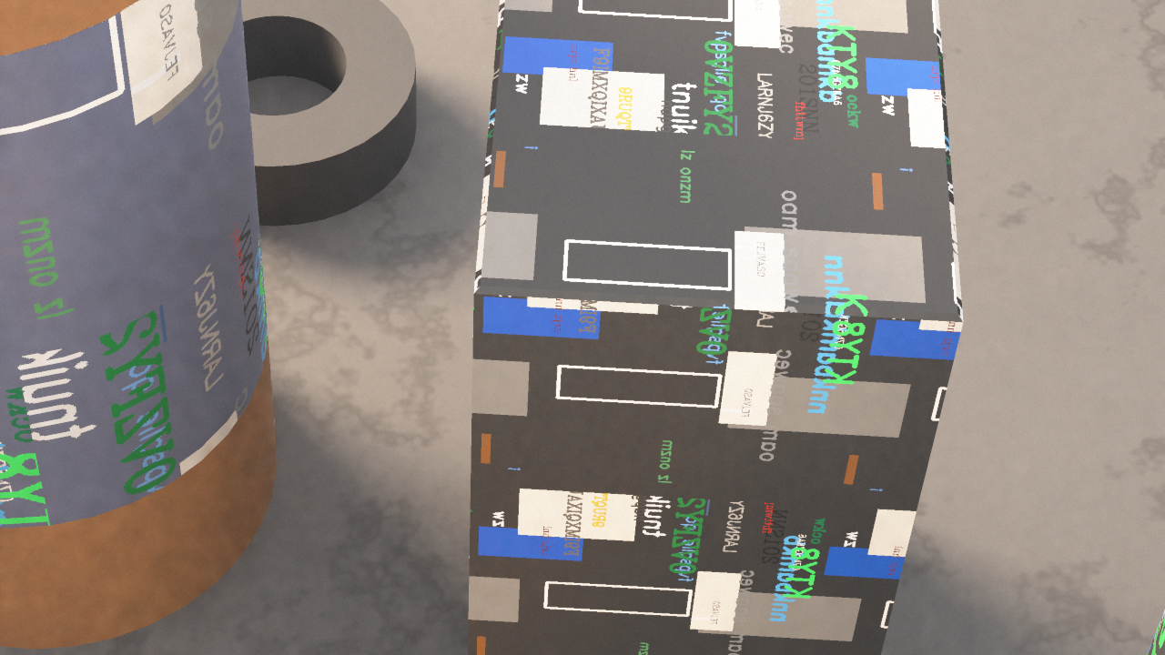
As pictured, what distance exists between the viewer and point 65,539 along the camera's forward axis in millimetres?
456

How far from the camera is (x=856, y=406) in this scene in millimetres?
345

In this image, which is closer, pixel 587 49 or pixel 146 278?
pixel 587 49

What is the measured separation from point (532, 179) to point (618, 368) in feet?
0.09

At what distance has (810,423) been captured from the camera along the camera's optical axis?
0.35 metres

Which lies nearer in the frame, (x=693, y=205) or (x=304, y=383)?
(x=693, y=205)

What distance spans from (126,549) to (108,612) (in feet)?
0.06

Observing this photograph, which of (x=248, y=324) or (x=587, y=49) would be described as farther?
(x=248, y=324)

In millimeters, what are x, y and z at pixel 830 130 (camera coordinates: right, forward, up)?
(35, 351, 28)

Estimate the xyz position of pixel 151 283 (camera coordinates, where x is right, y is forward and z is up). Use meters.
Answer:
(-0.072, 0.418, 0.007)

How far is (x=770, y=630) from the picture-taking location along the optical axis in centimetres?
38.8

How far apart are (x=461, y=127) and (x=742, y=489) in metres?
0.23

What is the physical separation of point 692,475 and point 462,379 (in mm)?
176

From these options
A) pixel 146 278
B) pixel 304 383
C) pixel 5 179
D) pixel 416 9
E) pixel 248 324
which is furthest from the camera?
pixel 416 9

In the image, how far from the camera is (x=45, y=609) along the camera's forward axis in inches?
18.57

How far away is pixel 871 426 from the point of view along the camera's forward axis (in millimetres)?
348

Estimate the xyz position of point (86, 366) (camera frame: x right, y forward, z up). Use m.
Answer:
(-0.084, 0.423, -0.007)

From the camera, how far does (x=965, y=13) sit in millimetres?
609

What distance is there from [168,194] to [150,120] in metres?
0.02

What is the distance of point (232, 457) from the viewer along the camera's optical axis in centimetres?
47.4

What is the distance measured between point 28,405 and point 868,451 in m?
0.15

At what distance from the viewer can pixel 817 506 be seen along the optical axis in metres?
0.36

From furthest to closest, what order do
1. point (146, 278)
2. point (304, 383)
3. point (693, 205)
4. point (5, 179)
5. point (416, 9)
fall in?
point (416, 9), point (304, 383), point (146, 278), point (5, 179), point (693, 205)
